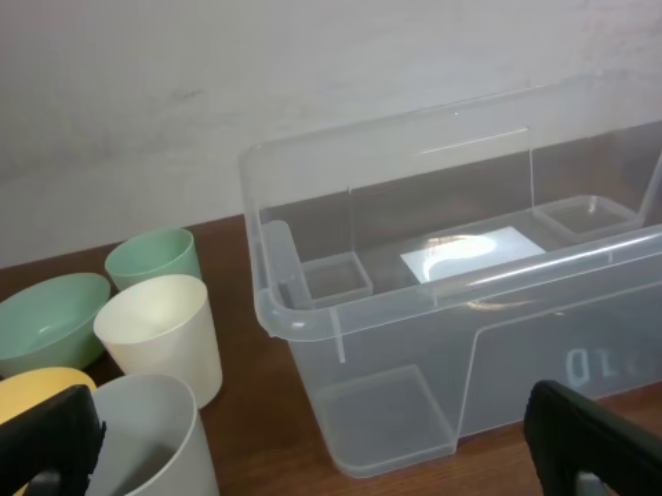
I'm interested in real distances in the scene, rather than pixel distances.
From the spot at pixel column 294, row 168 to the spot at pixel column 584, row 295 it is 0.266 m.
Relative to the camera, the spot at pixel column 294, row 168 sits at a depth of 0.409 m.
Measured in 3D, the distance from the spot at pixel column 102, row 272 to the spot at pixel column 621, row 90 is 0.605 m.
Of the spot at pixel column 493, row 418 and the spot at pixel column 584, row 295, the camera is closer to the spot at pixel column 584, row 295.
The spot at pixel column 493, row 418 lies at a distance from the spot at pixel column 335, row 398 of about 0.104 m.
